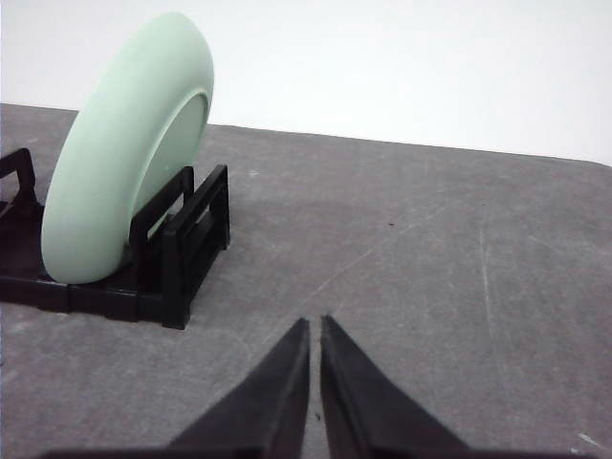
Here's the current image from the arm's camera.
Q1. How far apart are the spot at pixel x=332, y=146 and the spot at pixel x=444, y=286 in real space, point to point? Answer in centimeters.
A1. The spot at pixel x=332, y=146 and the spot at pixel x=444, y=286 sit about 35.3 cm from each other.

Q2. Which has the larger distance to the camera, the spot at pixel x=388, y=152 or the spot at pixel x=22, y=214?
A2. Depth comparison of the spot at pixel x=388, y=152 and the spot at pixel x=22, y=214: the farther is the spot at pixel x=388, y=152.

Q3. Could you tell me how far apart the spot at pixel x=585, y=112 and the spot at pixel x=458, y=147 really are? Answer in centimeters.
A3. A straight line from the spot at pixel x=585, y=112 to the spot at pixel x=458, y=147 would be 19.1 cm long.

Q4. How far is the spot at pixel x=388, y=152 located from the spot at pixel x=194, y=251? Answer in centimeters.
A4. From the spot at pixel x=388, y=152 to the spot at pixel x=194, y=251 it is 42.2 cm.

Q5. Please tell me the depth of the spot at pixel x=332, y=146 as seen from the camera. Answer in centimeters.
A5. The camera sees the spot at pixel x=332, y=146 at a depth of 66.6 cm.

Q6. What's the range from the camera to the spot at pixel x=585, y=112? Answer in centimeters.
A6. The spot at pixel x=585, y=112 sits 66.5 cm from the camera.

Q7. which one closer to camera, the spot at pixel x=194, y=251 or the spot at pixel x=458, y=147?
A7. Depth-wise, of the spot at pixel x=194, y=251 and the spot at pixel x=458, y=147, the nearer is the spot at pixel x=194, y=251.

